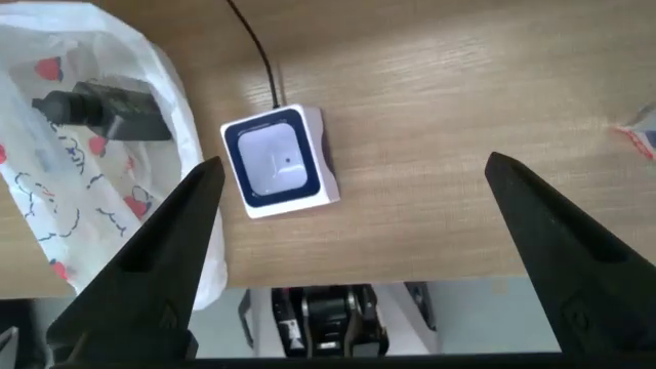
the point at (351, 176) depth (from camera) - 39.4 centimeters
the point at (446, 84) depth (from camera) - 36.3 centimeters
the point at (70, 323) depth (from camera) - 6.2 centimeters
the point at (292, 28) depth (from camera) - 39.6 centimeters
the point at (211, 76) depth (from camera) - 42.2 centimeters
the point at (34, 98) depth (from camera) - 37.1 centimeters
